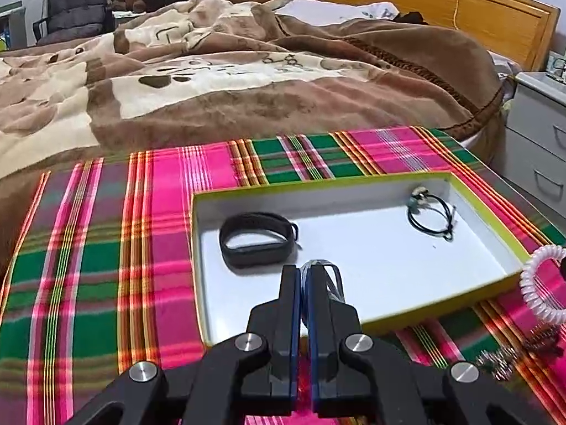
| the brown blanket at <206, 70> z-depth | 81.3 centimeters. |
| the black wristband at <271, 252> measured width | 6.9 centimeters. |
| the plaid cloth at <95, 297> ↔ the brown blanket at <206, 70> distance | 71.2 centimeters. |
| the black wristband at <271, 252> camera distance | 26.9 centimeters. |
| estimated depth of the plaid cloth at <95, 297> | 22.0 centimeters. |
